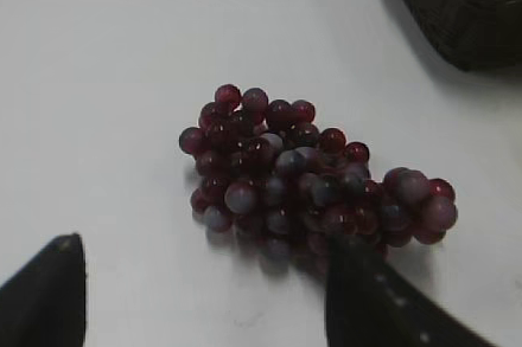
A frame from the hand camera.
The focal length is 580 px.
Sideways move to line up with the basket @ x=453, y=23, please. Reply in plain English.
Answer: 192mm right to line up with the basket @ x=453, y=23.
